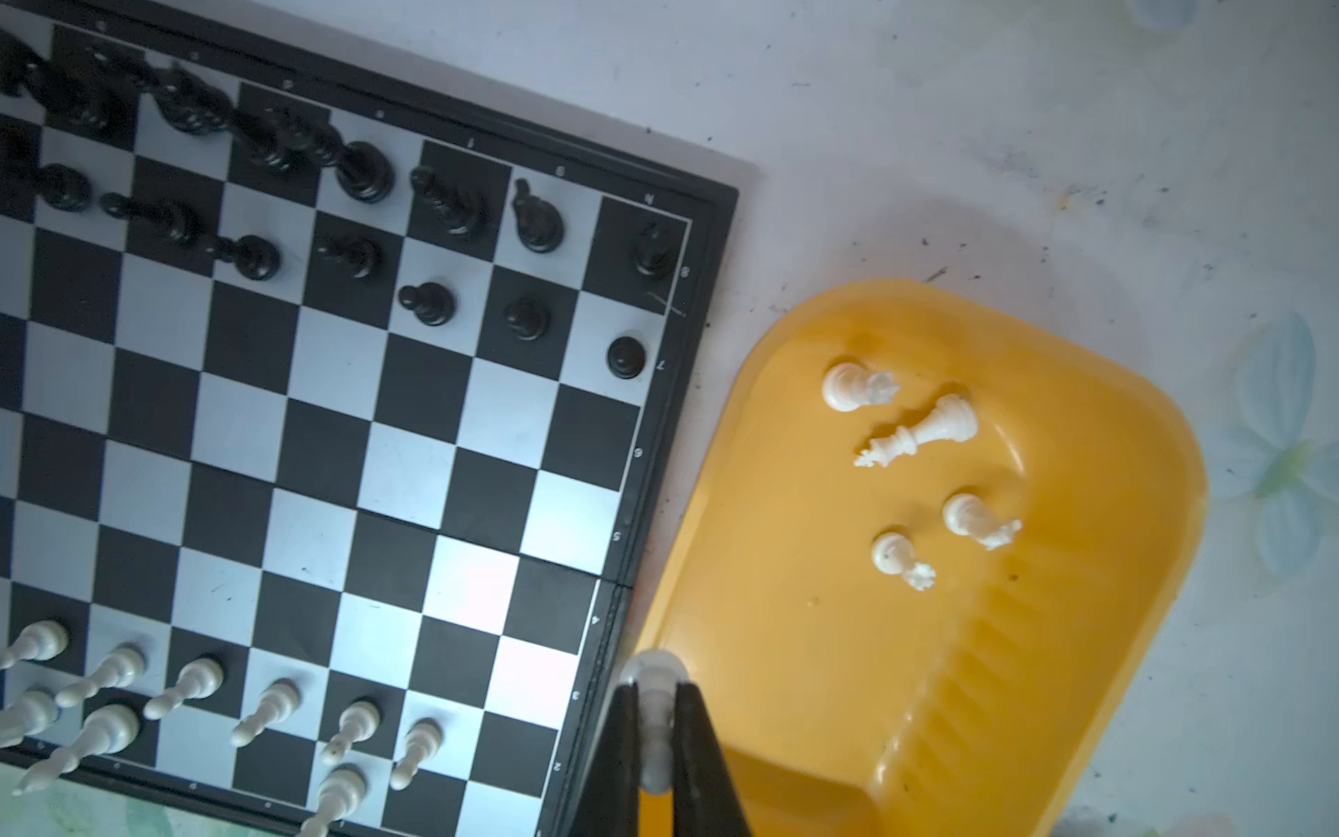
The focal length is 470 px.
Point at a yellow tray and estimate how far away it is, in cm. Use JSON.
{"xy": [909, 713], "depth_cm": 22.9}
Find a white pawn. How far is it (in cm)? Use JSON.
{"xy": [202, 672], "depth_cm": 20.4}
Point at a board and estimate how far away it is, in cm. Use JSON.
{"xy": [314, 489], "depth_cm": 19.8}
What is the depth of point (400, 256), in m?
0.185
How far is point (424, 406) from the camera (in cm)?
19.3
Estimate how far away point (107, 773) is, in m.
0.218
